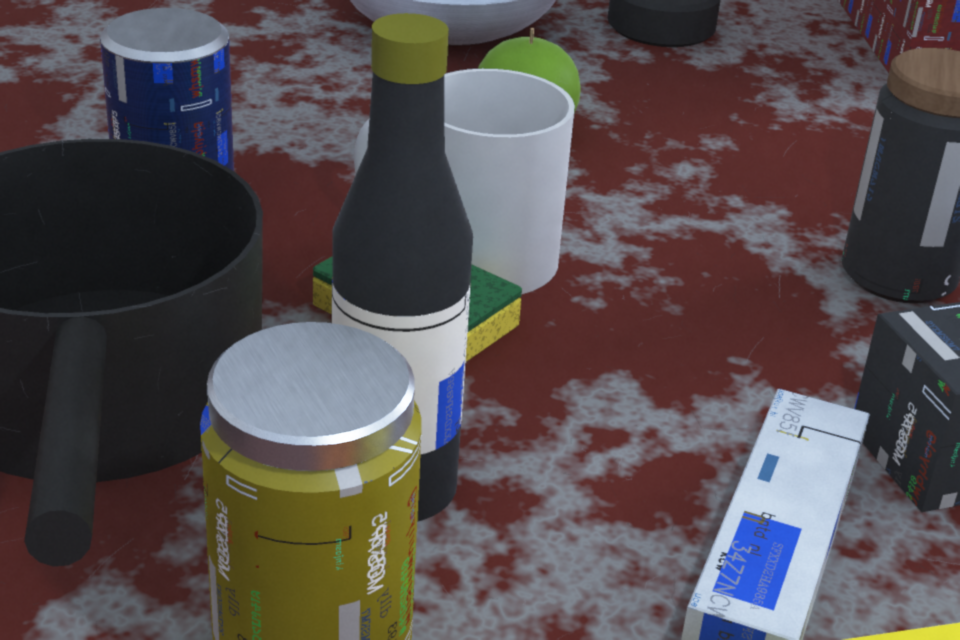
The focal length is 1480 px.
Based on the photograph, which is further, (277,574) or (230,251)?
(230,251)

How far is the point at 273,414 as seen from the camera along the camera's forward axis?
50.8cm

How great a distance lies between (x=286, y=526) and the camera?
514mm

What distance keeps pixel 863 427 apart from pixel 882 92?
22.6cm

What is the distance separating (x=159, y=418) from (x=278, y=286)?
6.84 inches

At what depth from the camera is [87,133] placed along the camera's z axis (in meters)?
0.988

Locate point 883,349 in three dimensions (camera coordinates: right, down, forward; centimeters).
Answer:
(19.7, 1.4, 72.4)

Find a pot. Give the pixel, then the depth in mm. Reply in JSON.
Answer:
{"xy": [155, 353], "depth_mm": 666}

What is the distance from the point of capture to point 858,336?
838 millimetres

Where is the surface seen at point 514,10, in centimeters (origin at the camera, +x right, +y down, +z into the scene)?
(2.6, -22.9, 109.5)

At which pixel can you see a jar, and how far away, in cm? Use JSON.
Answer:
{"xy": [311, 486], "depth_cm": 50.6}

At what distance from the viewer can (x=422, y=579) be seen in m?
0.654

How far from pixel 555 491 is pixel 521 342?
12.6 cm

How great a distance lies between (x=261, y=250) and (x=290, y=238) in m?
0.173

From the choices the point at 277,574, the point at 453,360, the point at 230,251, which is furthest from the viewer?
the point at 230,251

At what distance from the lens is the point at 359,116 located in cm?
103.4

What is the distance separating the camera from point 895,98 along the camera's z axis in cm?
82.1

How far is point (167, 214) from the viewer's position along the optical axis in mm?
796

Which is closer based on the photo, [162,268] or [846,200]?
[162,268]
